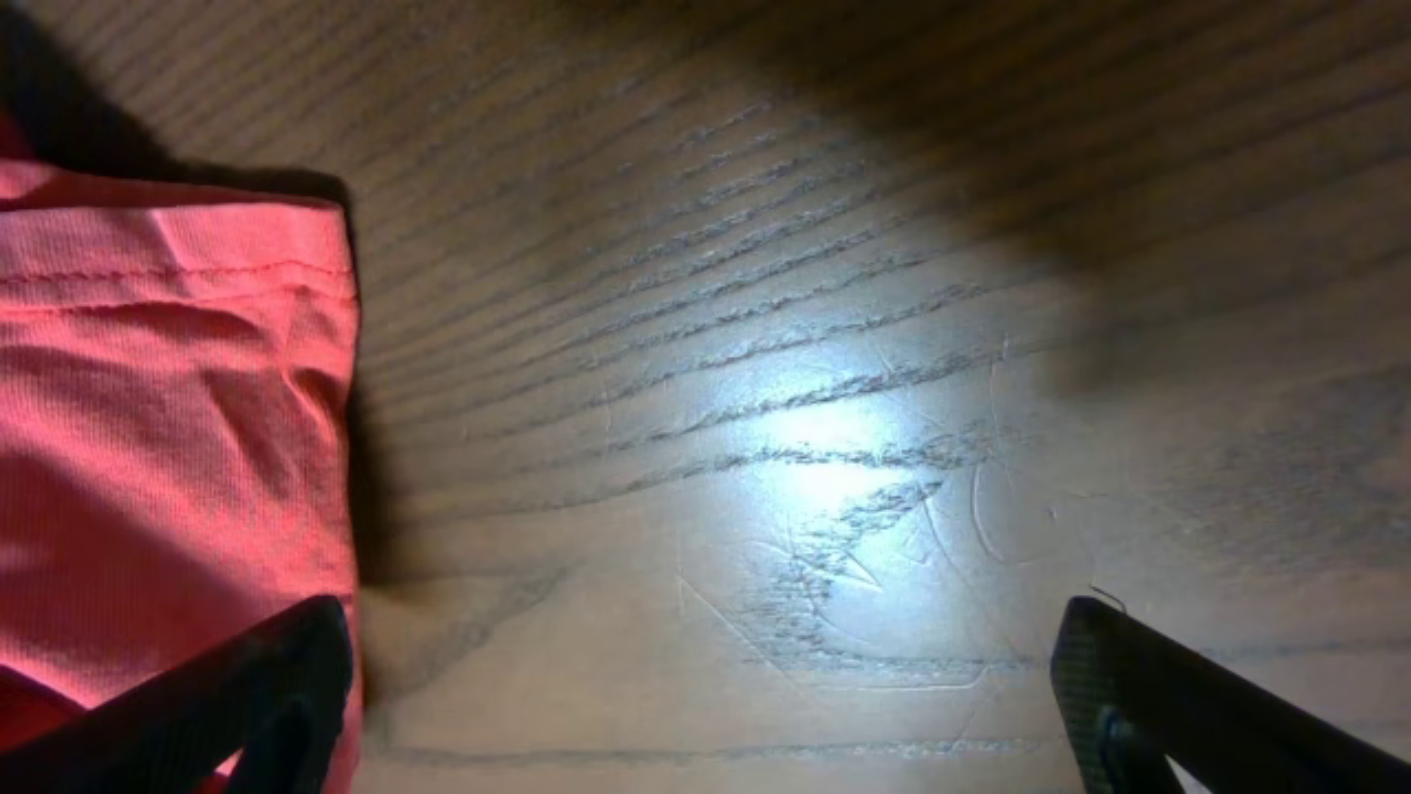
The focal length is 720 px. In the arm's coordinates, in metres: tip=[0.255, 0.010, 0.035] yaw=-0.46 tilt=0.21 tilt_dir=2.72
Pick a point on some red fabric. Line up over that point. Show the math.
Red fabric: at (179, 298)
Going straight down, the gripper lands at: (754, 465)
Offset right in the image ≈ -0.109 m
Offset up in the image ≈ 0.029 m
Image right, in the arm's axes = (cos(yaw), sin(yaw)) = (cos(-0.46), sin(-0.46)) = (0.896, -0.444)
Image up, in the arm's axes = (-sin(yaw), cos(yaw)) = (0.444, 0.896)
Move = offset right × image right + offset up × image up = -0.109 × (0.896, -0.444) + 0.029 × (0.444, 0.896) = (-0.085, 0.074) m
New position = tip + move = (0.255, 0.010) + (-0.085, 0.074) = (0.170, 0.084) m
Length of the move = √((-0.085)² + 0.074²) = 0.113 m
Lined up to begin with (within 0.02 m)? 0.113 ≥ 0.02, so no
